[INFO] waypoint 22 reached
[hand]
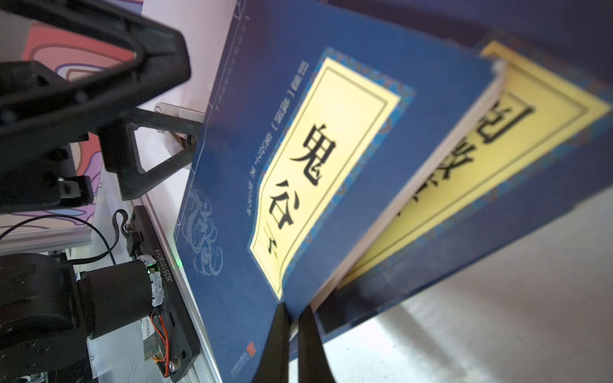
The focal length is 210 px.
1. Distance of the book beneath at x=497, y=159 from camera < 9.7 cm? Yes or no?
Yes.
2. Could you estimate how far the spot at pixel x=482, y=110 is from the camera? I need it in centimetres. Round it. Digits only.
5
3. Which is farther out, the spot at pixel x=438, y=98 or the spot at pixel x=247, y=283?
spot at pixel x=247, y=283
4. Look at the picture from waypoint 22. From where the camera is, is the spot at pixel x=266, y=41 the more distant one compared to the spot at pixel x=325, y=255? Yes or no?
Yes.
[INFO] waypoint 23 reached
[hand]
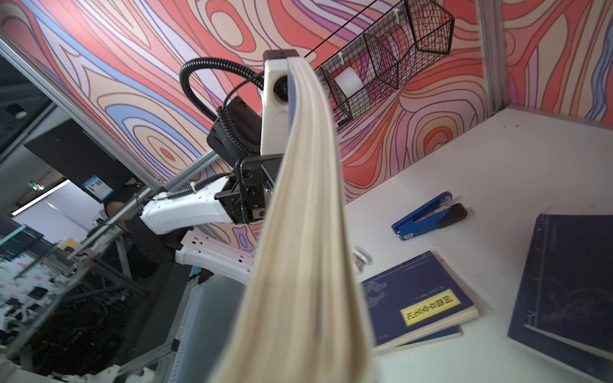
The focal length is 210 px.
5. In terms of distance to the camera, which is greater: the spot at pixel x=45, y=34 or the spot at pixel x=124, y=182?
spot at pixel x=124, y=182
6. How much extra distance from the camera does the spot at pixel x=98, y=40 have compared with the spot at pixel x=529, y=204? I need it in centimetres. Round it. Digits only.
9
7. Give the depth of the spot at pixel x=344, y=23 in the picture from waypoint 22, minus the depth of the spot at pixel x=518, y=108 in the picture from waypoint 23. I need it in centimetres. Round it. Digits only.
-54
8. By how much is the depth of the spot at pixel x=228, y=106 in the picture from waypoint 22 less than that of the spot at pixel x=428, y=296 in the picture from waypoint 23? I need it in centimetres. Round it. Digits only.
27
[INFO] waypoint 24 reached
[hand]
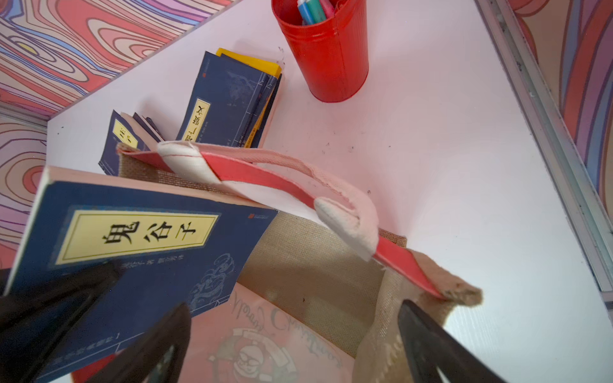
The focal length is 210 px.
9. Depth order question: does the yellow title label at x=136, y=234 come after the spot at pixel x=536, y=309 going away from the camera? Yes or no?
No.
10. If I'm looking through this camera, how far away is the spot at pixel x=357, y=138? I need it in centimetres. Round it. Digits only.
35
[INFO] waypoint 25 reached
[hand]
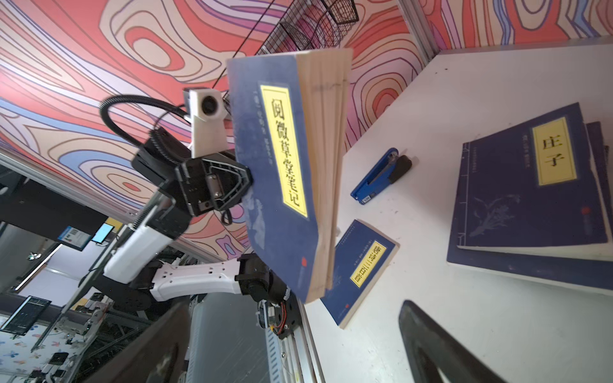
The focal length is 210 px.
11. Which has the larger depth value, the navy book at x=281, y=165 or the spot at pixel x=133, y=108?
spot at pixel x=133, y=108
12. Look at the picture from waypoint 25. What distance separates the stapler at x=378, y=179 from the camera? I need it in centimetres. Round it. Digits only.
52
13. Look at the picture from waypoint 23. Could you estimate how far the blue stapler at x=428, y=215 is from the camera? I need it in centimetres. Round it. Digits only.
51
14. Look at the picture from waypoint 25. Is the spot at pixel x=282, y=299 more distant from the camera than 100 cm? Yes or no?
No.
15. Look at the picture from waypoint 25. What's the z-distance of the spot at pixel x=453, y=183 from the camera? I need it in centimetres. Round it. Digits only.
41
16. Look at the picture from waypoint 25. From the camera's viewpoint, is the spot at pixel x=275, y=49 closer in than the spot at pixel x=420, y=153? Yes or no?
No.
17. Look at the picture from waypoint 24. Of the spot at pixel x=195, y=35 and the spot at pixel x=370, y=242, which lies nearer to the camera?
spot at pixel x=370, y=242
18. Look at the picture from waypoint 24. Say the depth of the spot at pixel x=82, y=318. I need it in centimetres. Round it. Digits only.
13
